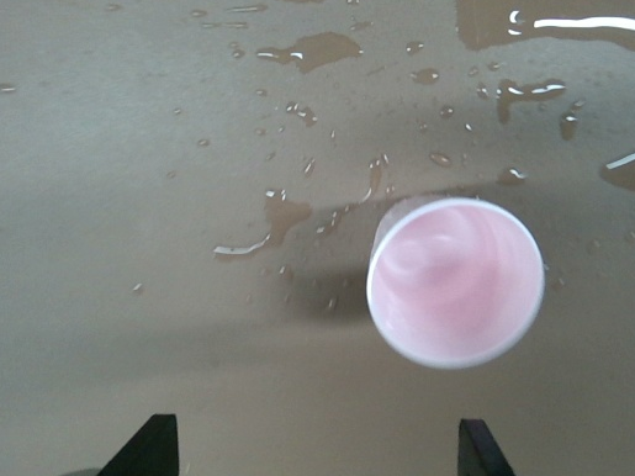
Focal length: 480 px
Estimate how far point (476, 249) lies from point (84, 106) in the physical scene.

22.8 centimetres

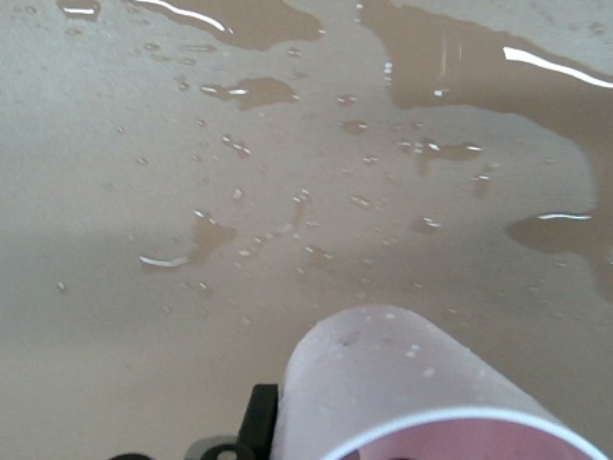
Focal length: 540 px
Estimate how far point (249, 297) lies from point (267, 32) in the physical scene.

16.2 centimetres

